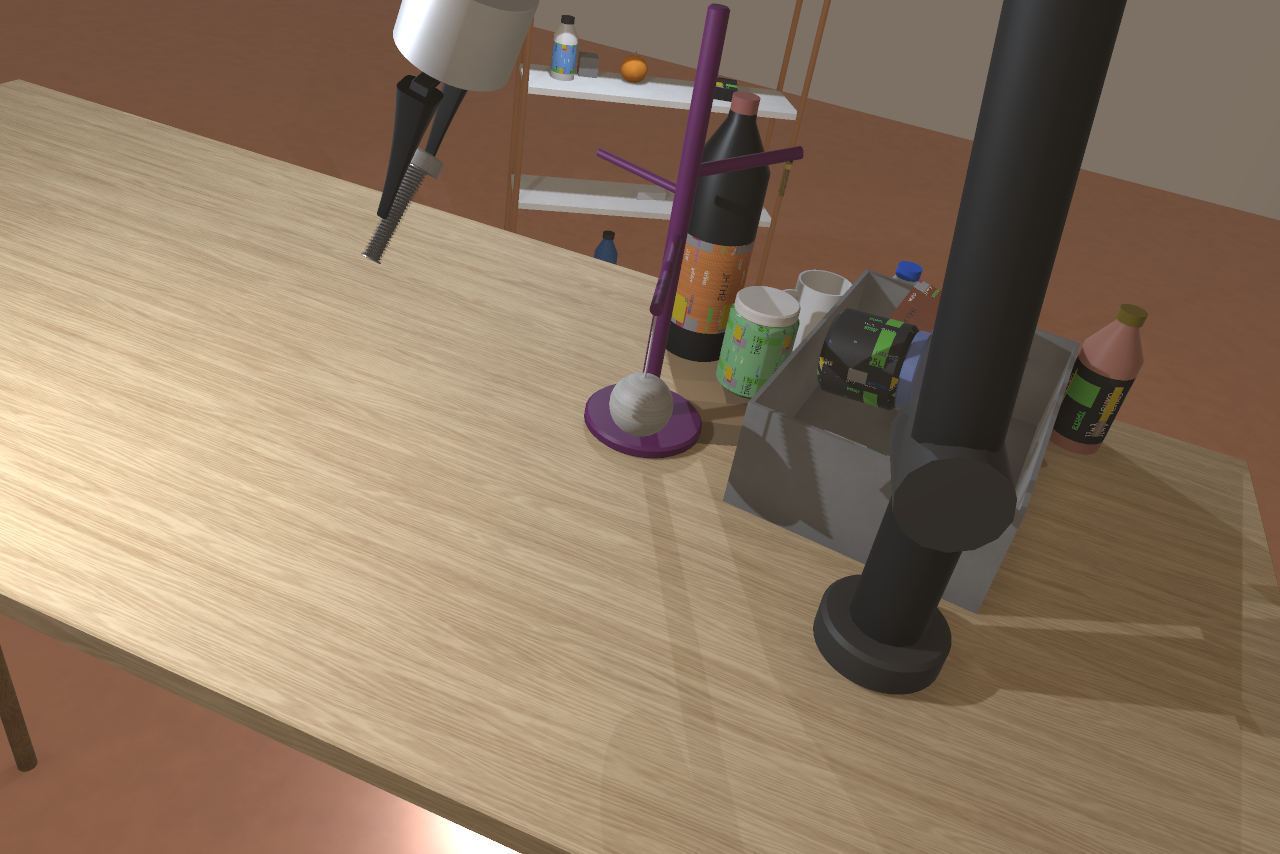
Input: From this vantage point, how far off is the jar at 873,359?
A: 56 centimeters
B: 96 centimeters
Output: B
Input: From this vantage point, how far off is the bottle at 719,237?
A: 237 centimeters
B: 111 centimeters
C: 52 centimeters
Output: B
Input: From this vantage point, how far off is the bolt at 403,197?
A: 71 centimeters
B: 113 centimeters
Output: A
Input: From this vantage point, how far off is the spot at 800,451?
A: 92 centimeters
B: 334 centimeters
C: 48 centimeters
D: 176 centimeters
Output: A
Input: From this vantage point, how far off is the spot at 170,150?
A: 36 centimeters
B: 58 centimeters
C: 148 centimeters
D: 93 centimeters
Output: C
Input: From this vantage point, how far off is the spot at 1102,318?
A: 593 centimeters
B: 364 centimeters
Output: B
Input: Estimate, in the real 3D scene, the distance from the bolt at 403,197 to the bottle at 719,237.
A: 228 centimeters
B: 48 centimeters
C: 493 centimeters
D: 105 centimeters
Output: B
